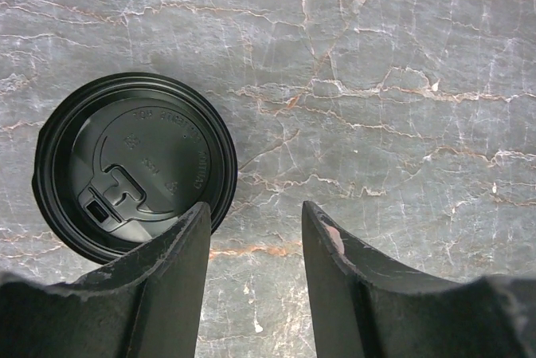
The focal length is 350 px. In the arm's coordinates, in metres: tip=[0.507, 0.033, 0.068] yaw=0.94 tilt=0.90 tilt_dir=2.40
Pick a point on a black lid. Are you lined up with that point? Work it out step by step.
Black lid: at (135, 150)
Spot straight below the gripper: (243, 200)
Gap right in the picture ≈ -0.057 m
Gap up in the picture ≈ 0.028 m
Picture right, in the arm's axes = (cos(yaw), sin(yaw)) = (cos(0.94), sin(0.94)) = (0.590, 0.808)
Picture up, in the arm's axes = (-sin(yaw), cos(yaw)) = (-0.808, 0.590)
Move = gap right · picture right + gap up · picture up = -0.057 · (0.590, 0.808) + 0.028 · (-0.808, 0.590) = (-0.056, -0.030) m
Goal = tip + move = (0.507, 0.033) + (-0.056, -0.030) = (0.451, 0.003) m
Length of the move = √((-0.056)² + (-0.030)²) = 0.064 m
Lined up (within 0.02 m)? 0.064 ≥ 0.02, so no
